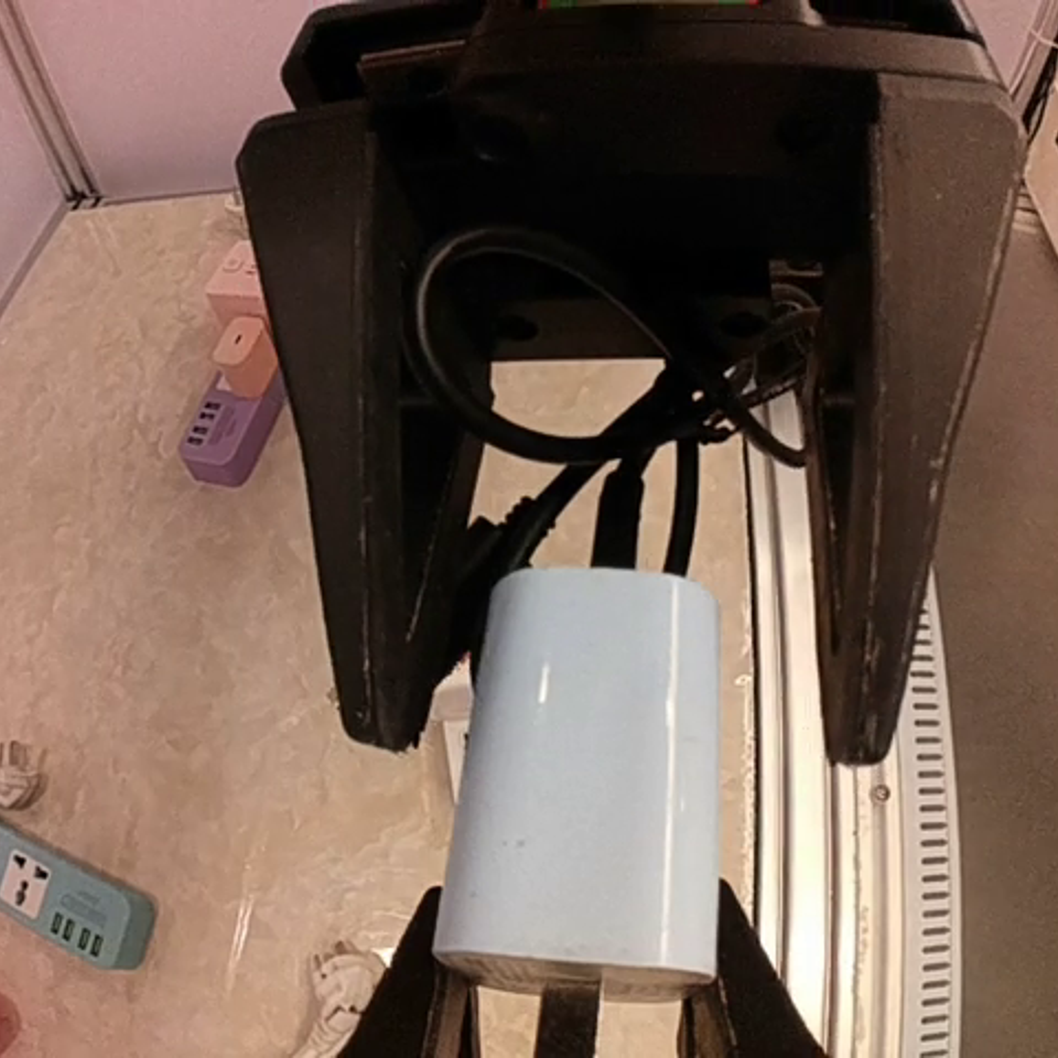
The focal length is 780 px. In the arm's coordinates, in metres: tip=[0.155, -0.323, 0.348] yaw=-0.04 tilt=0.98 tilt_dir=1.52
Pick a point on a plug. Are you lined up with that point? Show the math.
Plug: pixel (583, 772)
Going straight down, the gripper lands at: (572, 915)
Offset right in the picture: about 0.000 m
Offset up in the picture: about 0.013 m
Picture right, in the arm's axes = (cos(yaw), sin(yaw)) = (cos(-0.04), sin(-0.04)) = (0.999, -0.040)
Picture up, in the arm's axes = (-sin(yaw), cos(yaw)) = (0.040, 0.999)
Move = offset right * picture right + offset up * picture up = 0.000 * (0.999, -0.040) + 0.013 * (0.040, 0.999) = (0.001, 0.013) m
Target = tip + move = (0.155, -0.323) + (0.001, 0.013) = (0.156, -0.310) m
Distance to move = sqrt(0.001^2 + 0.013^2) = 0.013 m
Lined up (within 0.02 m)? 0.013 < 0.02, so yes
